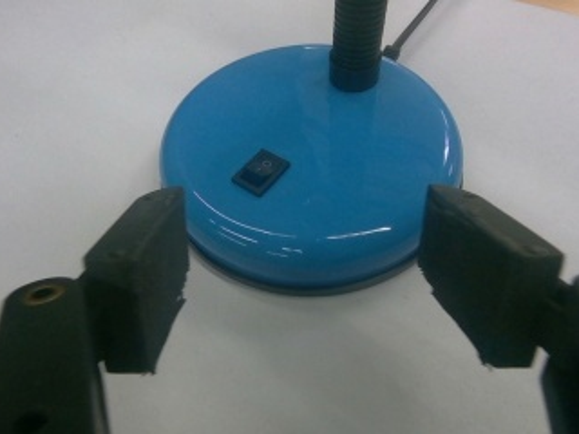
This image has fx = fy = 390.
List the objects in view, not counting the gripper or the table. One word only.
Lamp
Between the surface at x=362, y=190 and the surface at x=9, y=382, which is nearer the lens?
the surface at x=9, y=382
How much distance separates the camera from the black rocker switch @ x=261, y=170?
approximately 16.3 centimeters
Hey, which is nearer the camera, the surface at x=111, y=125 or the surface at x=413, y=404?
the surface at x=413, y=404
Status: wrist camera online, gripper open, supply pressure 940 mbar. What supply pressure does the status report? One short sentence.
The supply pressure is 940 mbar.
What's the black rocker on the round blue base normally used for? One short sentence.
It's used to switch the device on and off.
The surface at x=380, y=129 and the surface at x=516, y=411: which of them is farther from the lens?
the surface at x=380, y=129
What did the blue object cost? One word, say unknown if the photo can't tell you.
Unknown
